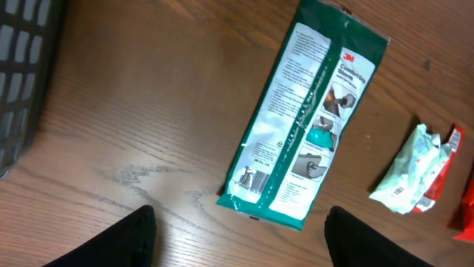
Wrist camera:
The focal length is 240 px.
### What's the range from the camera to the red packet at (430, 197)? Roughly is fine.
377 mm

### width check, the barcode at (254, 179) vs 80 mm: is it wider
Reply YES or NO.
NO

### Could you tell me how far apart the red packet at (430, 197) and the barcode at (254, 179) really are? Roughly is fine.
290 mm

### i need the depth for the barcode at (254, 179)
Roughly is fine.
326 mm

